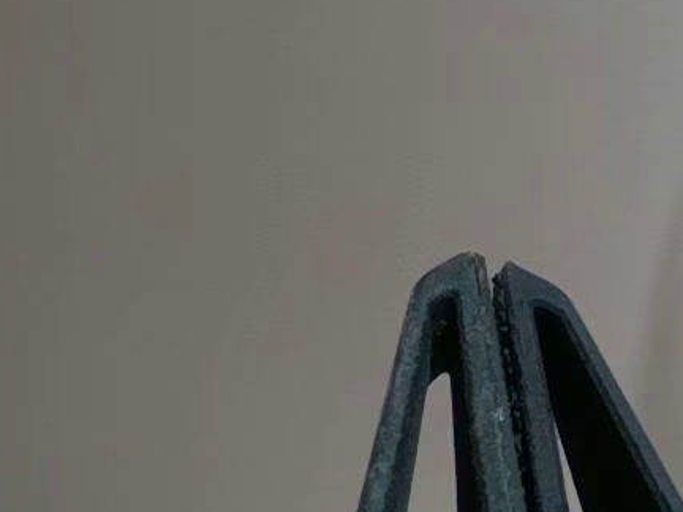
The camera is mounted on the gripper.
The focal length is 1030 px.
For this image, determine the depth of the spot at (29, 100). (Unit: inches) 17.0
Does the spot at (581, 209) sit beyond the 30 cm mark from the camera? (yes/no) yes
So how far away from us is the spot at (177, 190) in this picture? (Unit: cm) 46.6
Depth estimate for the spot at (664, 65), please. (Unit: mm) 459
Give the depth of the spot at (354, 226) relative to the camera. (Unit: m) 0.488
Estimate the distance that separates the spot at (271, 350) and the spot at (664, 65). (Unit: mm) 233
